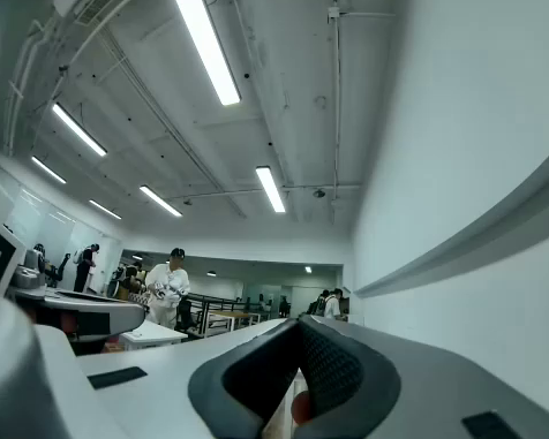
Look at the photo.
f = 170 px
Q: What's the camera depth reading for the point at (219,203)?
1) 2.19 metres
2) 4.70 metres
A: 2) 4.70 metres
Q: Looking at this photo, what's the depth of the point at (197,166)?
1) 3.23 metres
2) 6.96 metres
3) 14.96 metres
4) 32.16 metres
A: 1) 3.23 metres
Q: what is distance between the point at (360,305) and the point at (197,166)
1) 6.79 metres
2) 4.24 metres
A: 2) 4.24 metres
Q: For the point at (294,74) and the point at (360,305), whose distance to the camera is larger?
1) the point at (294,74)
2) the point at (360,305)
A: 2) the point at (360,305)
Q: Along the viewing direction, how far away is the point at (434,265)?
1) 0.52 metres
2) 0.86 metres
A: 2) 0.86 metres
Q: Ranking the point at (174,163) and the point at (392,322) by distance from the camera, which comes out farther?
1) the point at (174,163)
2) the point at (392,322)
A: 1) the point at (174,163)
